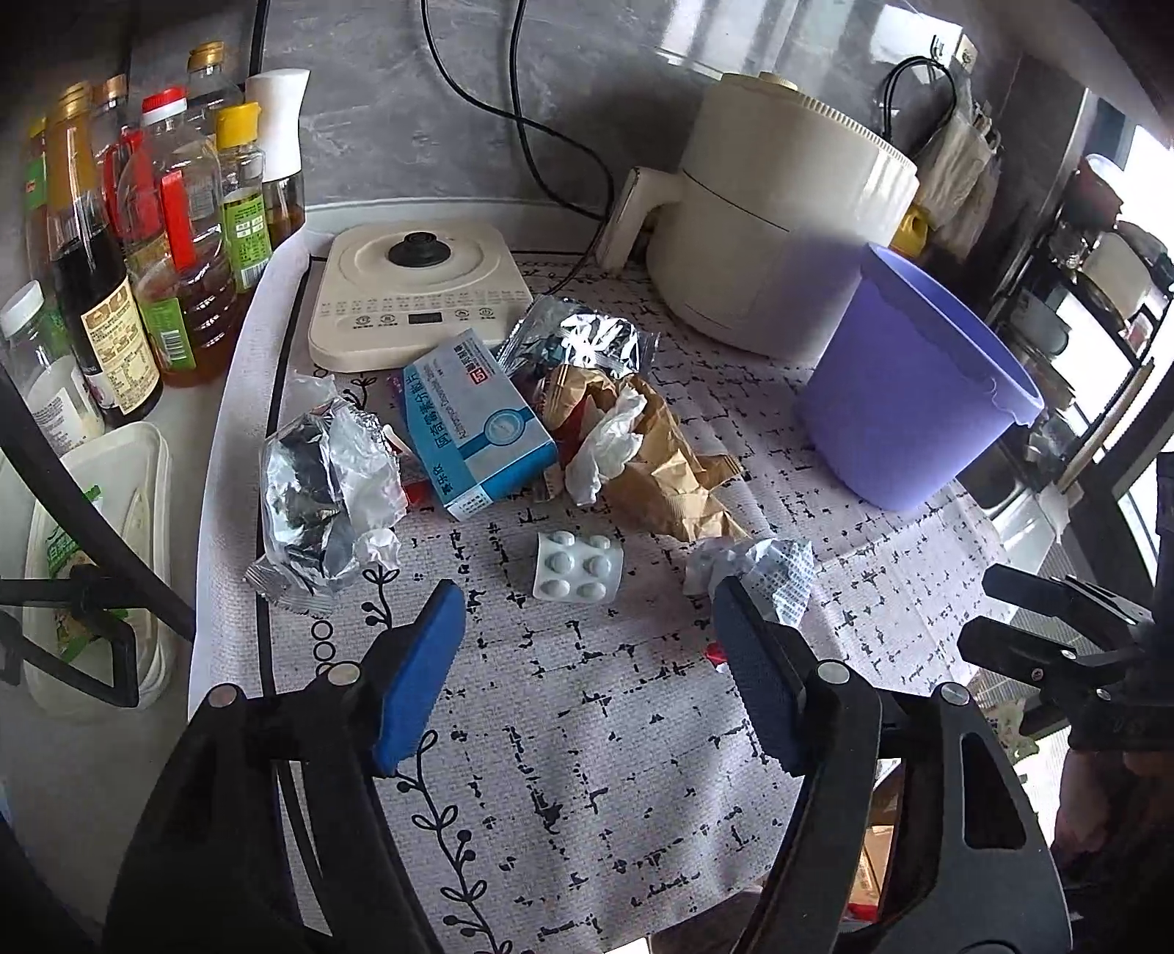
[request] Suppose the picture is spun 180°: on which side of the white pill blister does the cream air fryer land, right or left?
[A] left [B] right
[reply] [A]
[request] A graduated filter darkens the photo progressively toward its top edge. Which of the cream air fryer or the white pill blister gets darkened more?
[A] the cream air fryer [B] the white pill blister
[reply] [A]
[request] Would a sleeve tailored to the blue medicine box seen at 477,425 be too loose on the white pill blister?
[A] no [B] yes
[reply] [B]
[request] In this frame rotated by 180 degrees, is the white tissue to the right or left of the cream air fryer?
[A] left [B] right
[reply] [B]
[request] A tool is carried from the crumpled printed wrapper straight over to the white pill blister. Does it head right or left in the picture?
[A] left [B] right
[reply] [A]
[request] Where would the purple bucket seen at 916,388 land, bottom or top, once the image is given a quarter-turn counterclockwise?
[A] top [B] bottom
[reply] [A]
